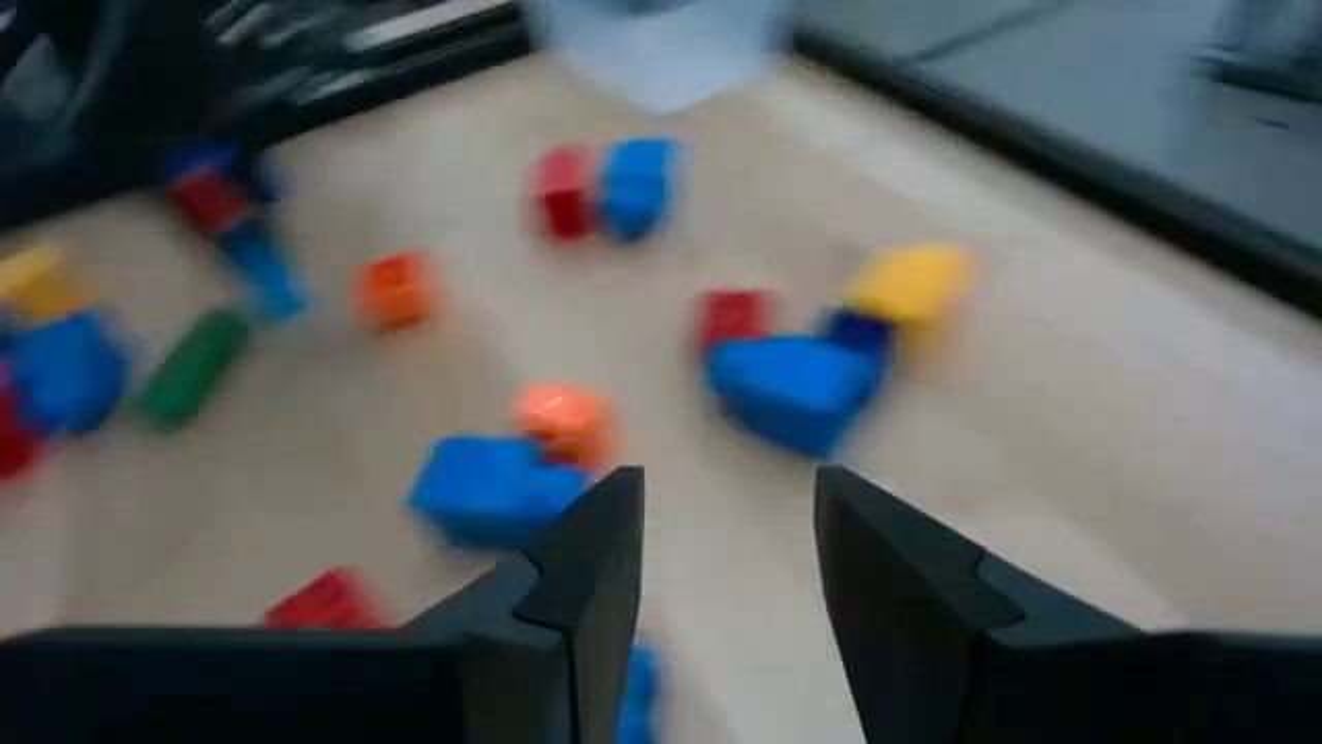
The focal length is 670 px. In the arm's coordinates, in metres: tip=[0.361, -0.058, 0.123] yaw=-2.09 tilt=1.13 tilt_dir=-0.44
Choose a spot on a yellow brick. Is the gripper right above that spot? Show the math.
Yellow brick: at (911, 282)
Going straight down, the gripper lands at: (774, 732)
Gap right in the image ≈ 0.077 m
Gap up in the image ≈ 0.163 m
Image right, in the arm's axes = (cos(yaw), sin(yaw)) = (cos(-2.09), sin(-2.09)) = (-0.496, -0.868)
Image up, in the arm's axes = (-sin(yaw), cos(yaw)) = (0.868, -0.496)
Move = gap right · image right + gap up · image up = 0.077 · (-0.496, -0.868) + 0.163 · (0.868, -0.496) = (0.103, -0.148) m
New position = tip + move = (0.361, -0.058) + (0.103, -0.148) = (0.464, -0.206) m
Length of the move = √(0.103² + (-0.148)²) = 0.180 m
Lined up (within 0.02 m)? 0.180 ≥ 0.02, so no
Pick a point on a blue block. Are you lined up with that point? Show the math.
Blue block: at (488, 494)
Going straight down, the gripper lands at: (774, 732)
Gap right in the image ≈ -0.090 m
Gap up in the image ≈ 0.072 m
Image right, in the arm's axes = (cos(yaw), sin(yaw)) = (cos(-2.09), sin(-2.09)) = (-0.496, -0.868)
Image up, in the arm's axes = (-sin(yaw), cos(yaw)) = (0.868, -0.496)
Move = gap right · image right + gap up · image up = -0.090 · (-0.496, -0.868) + 0.072 · (0.868, -0.496) = (0.107, 0.042) m
New position = tip + move = (0.361, -0.058) + (0.107, 0.042) = (0.468, -0.016) m
Length of the move = √(0.107² + 0.042²) = 0.115 m
Lined up (within 0.02 m)? 0.115 ≥ 0.02, so no
